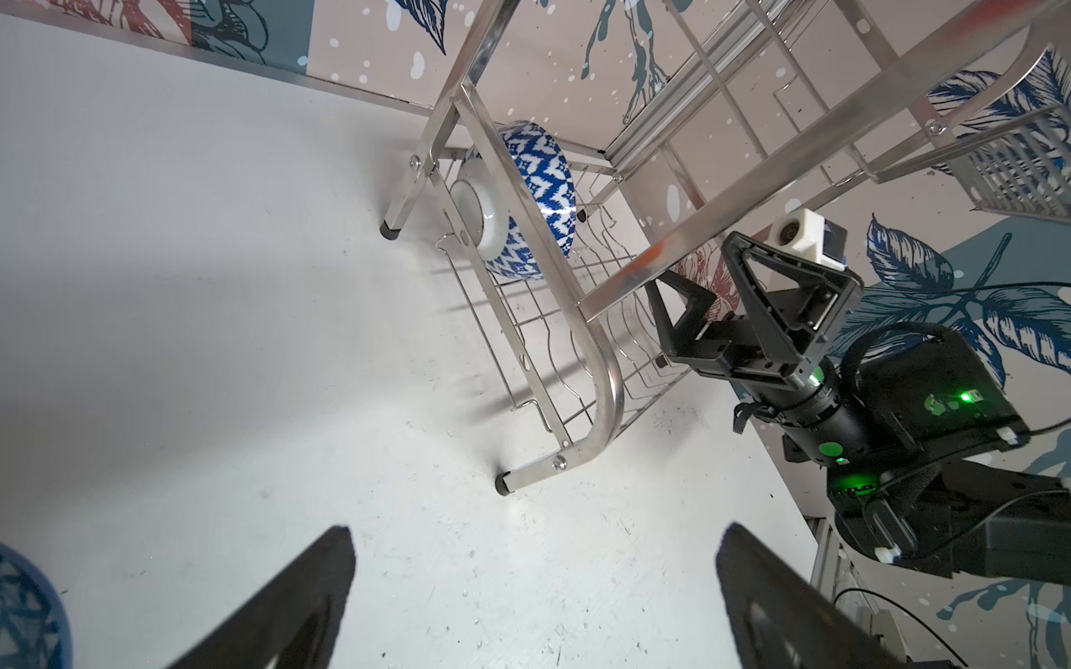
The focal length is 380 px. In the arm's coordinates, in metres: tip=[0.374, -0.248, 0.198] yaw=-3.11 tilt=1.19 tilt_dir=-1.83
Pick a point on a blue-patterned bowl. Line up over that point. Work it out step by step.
Blue-patterned bowl: at (503, 249)
Going straight down, the gripper lands at: (339, 588)
Error right in the image ≈ 0.037 m
Error up in the image ≈ 0.193 m
Image right, in the arm's axes = (cos(yaw), sin(yaw)) = (cos(-3.11), sin(-3.11)) = (-1.000, -0.032)
Image up, in the arm's axes = (-sin(yaw), cos(yaw)) = (0.032, -1.000)
Move = error right × image right + error up × image up = 0.037 × (-1.000, -0.032) + 0.193 × (0.032, -1.000) = (-0.031, -0.194) m
Goal = tip + move = (0.374, -0.248) + (-0.031, -0.194) = (0.343, -0.442) m
Distance to move = √((-0.031)² + (-0.194)²) = 0.196 m
Lined up already (within 0.02 m)? 0.196 ≥ 0.02, so no
